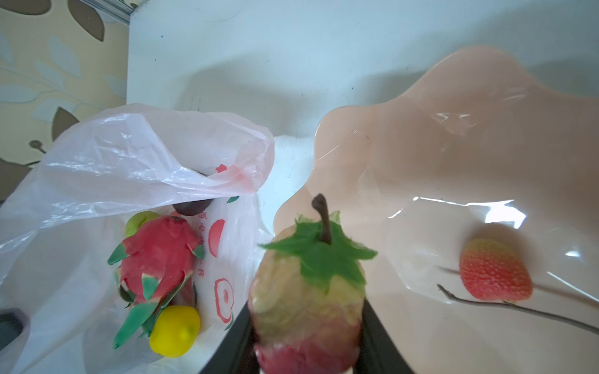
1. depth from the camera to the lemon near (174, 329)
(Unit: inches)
11.9 in
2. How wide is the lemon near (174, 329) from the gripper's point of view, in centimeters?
6.3 cm
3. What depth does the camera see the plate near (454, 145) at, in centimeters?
16.6 cm
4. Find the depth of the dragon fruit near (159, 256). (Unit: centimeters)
29.6 cm
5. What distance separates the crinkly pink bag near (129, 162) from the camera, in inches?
6.6 in
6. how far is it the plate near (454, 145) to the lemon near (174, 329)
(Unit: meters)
0.404 m
